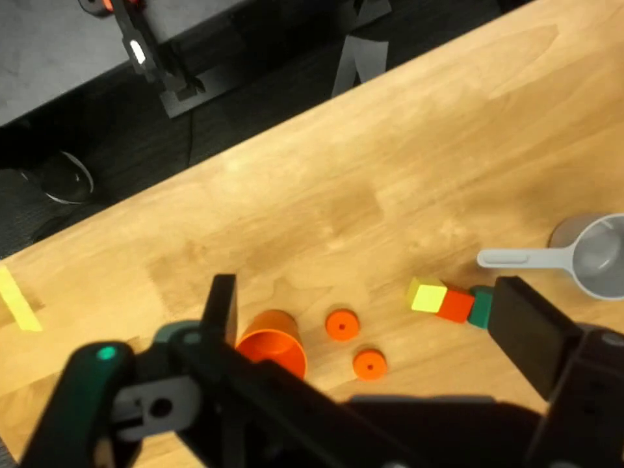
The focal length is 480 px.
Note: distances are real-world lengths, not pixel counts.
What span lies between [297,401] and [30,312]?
0.560 m

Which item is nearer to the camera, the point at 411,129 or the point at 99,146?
the point at 411,129

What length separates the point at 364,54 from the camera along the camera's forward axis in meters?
1.190

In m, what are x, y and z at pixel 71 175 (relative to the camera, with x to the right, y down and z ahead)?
(-0.622, -0.151, 1.192)

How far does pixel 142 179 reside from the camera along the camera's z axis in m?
1.255

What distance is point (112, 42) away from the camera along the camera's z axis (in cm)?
43.0

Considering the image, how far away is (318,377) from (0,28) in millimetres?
486

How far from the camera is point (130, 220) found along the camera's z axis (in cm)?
51.8

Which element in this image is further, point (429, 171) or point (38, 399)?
point (38, 399)

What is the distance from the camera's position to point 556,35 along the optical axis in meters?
0.491

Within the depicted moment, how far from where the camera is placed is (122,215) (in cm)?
51.7

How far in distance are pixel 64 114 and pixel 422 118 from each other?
1054 mm

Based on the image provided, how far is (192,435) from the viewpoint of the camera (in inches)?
4.40

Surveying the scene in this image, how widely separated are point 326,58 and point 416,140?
77.7cm

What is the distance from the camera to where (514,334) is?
0.150 metres

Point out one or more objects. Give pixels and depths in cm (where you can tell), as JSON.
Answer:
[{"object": "pot", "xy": [617, 257], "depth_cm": 52.6}, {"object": "cup", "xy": [277, 344], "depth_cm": 54.1}, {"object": "table", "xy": [246, 214], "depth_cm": 52.0}, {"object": "green block", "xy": [481, 307]}]

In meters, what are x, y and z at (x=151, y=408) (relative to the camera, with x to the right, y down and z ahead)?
(-0.038, 0.041, 0.110)
